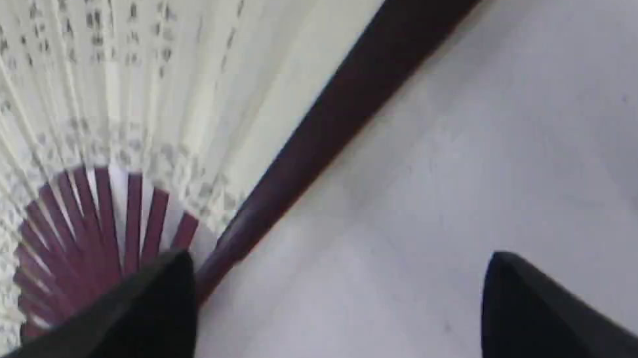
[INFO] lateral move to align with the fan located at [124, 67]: Left: 0.093 m
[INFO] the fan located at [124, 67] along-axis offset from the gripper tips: 0.157 m
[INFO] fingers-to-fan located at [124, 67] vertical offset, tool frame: Up: 0.015 m
